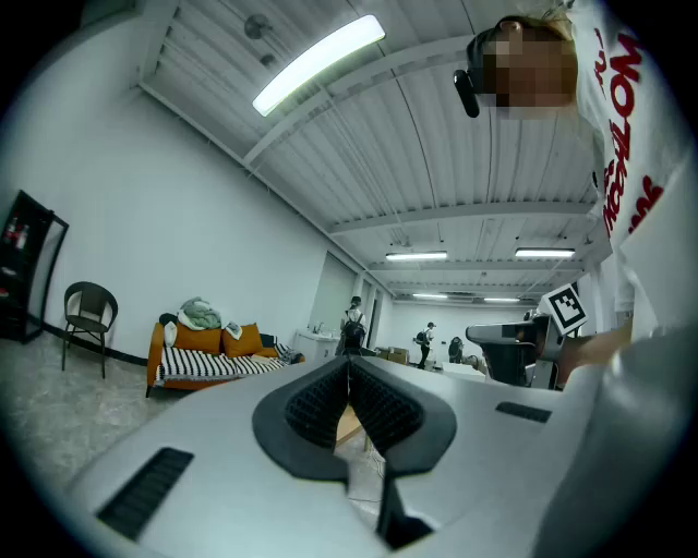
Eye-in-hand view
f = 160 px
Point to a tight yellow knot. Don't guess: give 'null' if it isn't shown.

null

